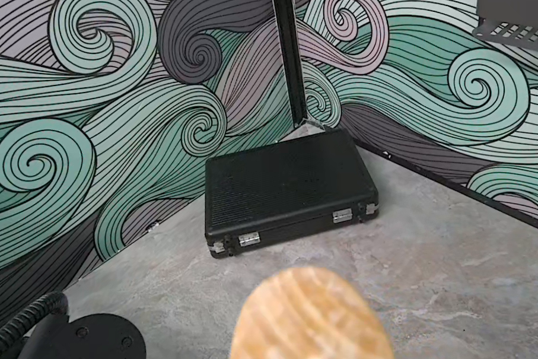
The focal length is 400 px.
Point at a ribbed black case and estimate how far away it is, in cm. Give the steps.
Location: (292, 188)
Edge pixels: (205, 210), (366, 170)
Size in pixels = √((366 - 205)² + (210 - 170)²) = 166 px
True size ≈ 29.8 cm
Depth = focal length · true size / size in pixels = 400 · 29.8 / 166 = 71.8 cm
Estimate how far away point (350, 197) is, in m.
0.693
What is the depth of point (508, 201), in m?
0.728
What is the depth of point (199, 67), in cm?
80.1
